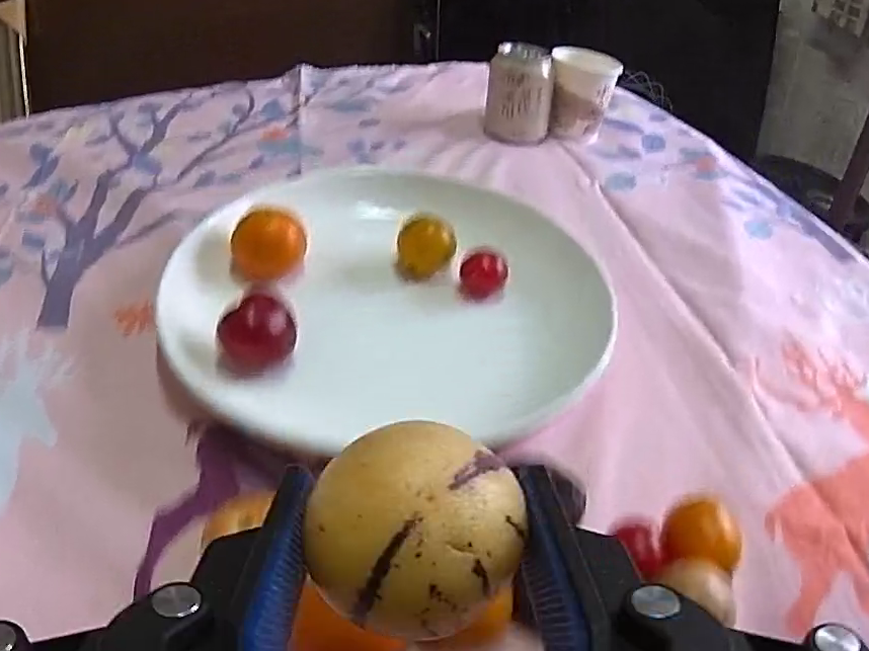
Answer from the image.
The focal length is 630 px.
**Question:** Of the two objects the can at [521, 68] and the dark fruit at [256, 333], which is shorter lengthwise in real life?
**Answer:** dark fruit

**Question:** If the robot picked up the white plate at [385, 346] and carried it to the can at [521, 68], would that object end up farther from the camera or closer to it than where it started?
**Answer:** farther

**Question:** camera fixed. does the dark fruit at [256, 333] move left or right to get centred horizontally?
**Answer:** right

